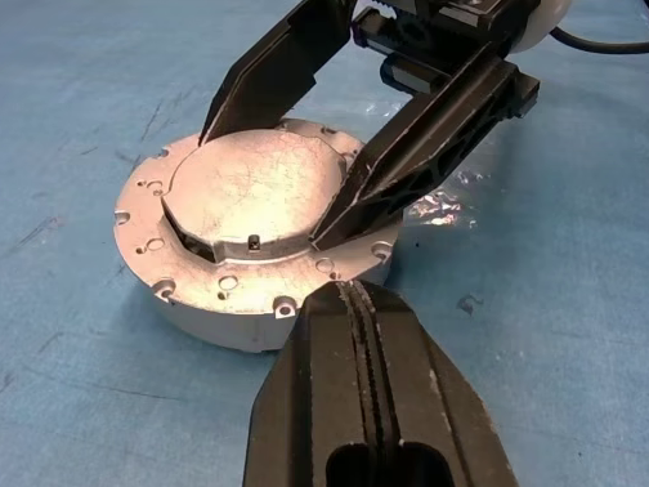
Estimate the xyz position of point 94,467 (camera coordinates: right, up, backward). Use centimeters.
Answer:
(-6.7, -6.5, -14.3)

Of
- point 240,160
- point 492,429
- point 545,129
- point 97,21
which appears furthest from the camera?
point 97,21

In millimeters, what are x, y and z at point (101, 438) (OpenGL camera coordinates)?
(-68, -59, -150)

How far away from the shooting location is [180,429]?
15.0cm

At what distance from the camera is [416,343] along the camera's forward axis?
75mm

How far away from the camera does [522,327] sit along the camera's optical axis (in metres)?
0.170

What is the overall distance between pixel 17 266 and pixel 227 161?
0.350ft

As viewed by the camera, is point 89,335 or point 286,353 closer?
point 286,353

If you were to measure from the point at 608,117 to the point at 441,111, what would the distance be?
0.159 metres

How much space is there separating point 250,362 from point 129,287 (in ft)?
0.200

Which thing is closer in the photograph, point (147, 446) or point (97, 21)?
point (147, 446)

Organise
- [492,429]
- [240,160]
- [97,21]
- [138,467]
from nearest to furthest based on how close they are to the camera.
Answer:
1. [492,429]
2. [138,467]
3. [240,160]
4. [97,21]

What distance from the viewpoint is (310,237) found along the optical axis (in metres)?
0.150

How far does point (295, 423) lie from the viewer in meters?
0.065

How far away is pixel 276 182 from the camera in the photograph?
0.163 metres

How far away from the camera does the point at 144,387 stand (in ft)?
0.529

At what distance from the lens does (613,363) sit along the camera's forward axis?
158 mm

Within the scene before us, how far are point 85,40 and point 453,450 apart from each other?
0.397m

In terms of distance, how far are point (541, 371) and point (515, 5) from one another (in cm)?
10.8

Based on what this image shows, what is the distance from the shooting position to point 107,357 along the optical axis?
17.0 cm

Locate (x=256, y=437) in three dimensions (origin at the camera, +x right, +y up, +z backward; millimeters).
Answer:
(-8, -24, -63)

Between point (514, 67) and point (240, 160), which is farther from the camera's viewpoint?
point (240, 160)

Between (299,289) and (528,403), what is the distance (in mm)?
76
